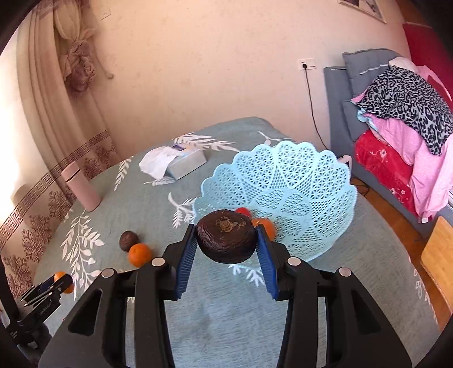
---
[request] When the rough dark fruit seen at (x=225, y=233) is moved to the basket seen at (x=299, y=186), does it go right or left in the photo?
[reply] right
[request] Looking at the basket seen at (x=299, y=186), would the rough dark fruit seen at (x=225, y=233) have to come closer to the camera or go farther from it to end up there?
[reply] farther
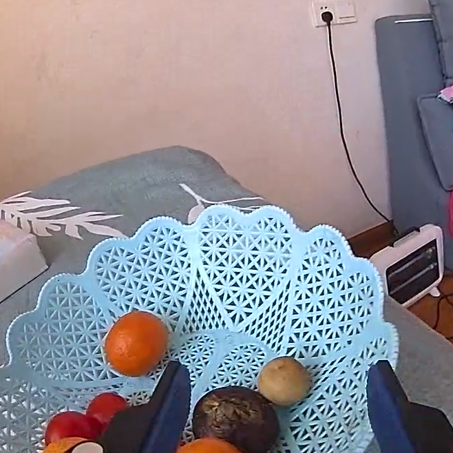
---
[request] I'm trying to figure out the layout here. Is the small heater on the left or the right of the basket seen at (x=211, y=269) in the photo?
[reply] right
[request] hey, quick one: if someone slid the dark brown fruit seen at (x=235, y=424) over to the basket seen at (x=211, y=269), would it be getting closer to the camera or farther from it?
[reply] farther
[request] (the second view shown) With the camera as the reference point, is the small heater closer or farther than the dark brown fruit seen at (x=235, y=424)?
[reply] farther
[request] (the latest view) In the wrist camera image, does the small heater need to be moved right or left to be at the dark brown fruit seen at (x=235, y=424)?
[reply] left
